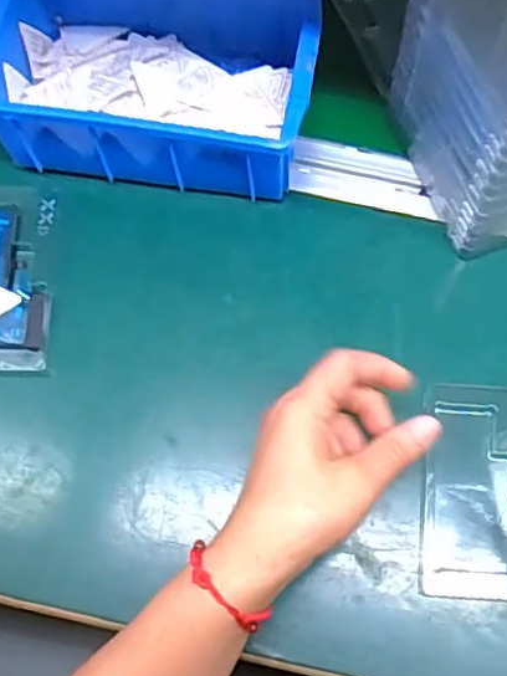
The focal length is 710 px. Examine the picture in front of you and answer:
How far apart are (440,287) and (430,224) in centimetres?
4.9

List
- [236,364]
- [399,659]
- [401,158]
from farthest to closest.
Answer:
[401,158]
[236,364]
[399,659]

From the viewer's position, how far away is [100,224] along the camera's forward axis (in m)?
0.49

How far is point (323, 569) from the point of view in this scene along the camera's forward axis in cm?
39.9

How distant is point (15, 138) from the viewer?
46.7 centimetres

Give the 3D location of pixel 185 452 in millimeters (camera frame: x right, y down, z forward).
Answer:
(-41, 71, 436)

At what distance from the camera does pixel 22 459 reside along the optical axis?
1.453ft

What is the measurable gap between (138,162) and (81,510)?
0.22 meters

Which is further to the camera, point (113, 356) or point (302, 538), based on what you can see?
point (113, 356)

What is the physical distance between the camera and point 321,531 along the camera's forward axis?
32.6cm

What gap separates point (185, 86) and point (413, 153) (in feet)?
0.51

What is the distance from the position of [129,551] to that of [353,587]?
0.13 metres

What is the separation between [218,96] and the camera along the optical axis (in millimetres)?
496

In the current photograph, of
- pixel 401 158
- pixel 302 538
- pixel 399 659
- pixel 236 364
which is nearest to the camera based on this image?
pixel 302 538

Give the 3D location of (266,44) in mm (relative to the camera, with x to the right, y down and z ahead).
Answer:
(11, -198, 517)

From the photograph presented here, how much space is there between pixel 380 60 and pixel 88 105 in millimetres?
199

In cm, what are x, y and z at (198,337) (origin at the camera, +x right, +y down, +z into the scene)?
(-3.4, 0.1, 45.7)

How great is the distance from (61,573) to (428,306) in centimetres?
27.7

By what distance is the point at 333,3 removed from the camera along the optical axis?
534 mm

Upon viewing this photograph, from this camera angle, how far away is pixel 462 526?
40.6 cm

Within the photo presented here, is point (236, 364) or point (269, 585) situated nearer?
point (269, 585)

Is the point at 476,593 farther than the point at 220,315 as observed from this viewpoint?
No

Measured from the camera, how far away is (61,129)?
0.47 metres
